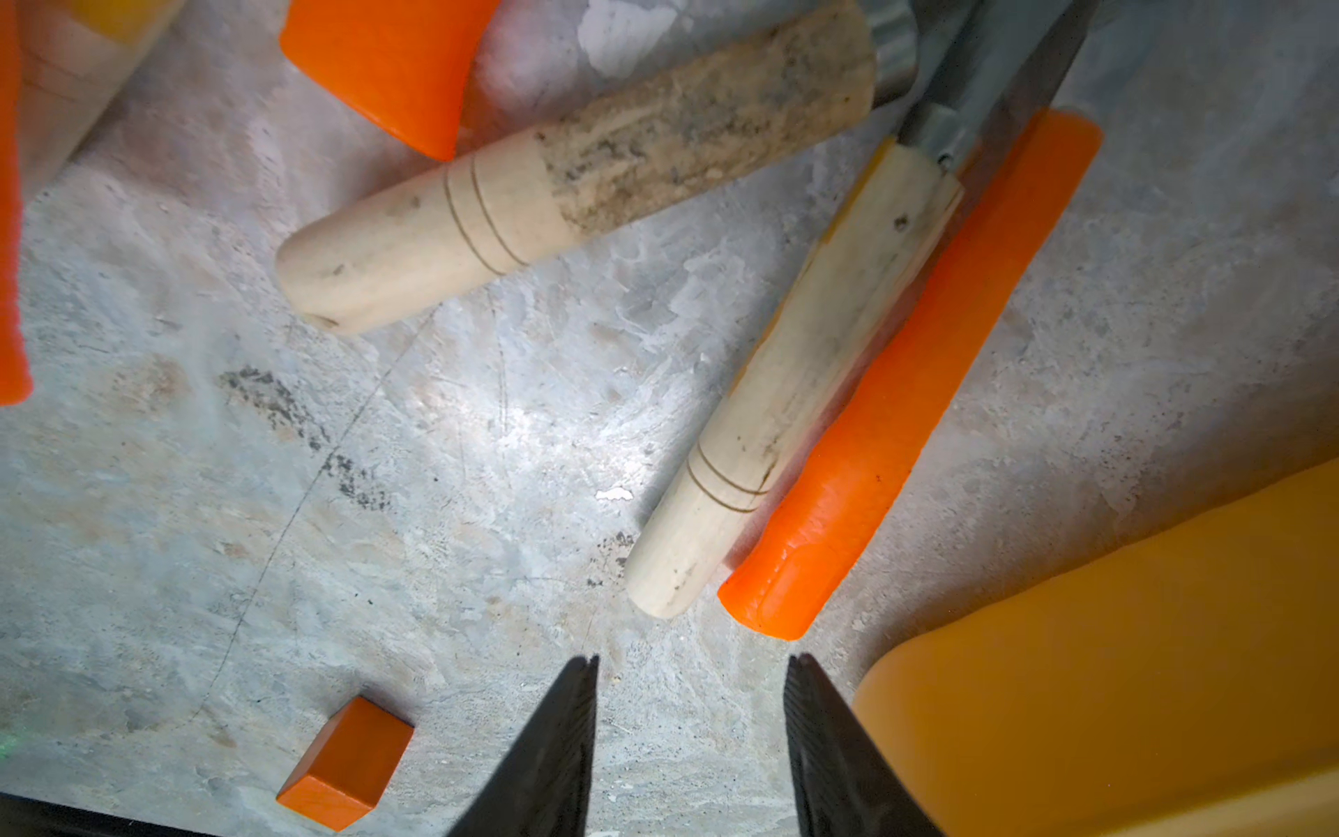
**Question:** Suppose a camera move to centre the small orange cube seen at (337, 782) is too small. Which side of centre will the small orange cube seen at (337, 782) still be on, left or right?
**Answer:** left

**Question:** To slip past the small orange cube seen at (337, 782) without contact, should the gripper travel along the left or right part of the frame?
**Answer:** right

